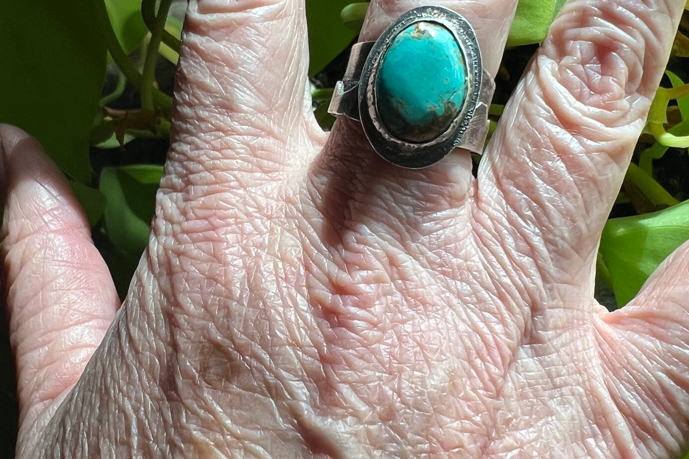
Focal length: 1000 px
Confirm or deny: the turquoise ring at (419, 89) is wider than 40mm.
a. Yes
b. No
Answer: b
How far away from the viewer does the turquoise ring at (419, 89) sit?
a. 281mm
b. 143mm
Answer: b
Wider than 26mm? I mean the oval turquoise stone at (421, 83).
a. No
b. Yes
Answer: a
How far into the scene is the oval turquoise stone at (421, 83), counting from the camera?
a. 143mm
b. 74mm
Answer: a
